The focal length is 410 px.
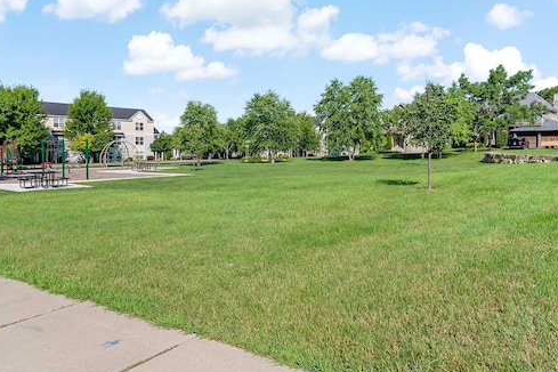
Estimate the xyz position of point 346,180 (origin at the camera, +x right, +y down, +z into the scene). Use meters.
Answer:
(3.57, -0.28, 21.52)

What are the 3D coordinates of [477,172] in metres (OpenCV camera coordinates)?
(10.24, -0.68, 20.70)

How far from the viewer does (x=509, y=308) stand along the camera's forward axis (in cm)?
414

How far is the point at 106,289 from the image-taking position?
542 centimetres

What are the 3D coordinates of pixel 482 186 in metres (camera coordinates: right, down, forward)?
(7.30, 0.02, 14.44)

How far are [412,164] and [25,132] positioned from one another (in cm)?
5237

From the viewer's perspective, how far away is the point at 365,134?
54.9m

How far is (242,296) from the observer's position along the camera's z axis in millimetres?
4969

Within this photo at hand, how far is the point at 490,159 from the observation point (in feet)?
119

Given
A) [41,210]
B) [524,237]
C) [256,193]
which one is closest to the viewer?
[524,237]

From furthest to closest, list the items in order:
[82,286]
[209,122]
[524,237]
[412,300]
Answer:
[209,122] → [524,237] → [82,286] → [412,300]

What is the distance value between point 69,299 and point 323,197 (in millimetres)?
9800

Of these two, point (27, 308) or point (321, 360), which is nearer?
point (321, 360)

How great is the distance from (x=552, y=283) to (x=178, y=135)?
4949 cm

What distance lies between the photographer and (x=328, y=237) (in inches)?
313

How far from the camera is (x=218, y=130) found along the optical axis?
60414 mm

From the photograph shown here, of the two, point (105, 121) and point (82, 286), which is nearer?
point (82, 286)

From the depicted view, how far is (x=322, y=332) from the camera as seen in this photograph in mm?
3896

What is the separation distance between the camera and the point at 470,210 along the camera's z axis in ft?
32.7

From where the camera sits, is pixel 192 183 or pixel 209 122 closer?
pixel 192 183

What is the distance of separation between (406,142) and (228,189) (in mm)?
7997

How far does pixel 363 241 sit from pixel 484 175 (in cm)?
1424

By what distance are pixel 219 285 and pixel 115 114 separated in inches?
3249
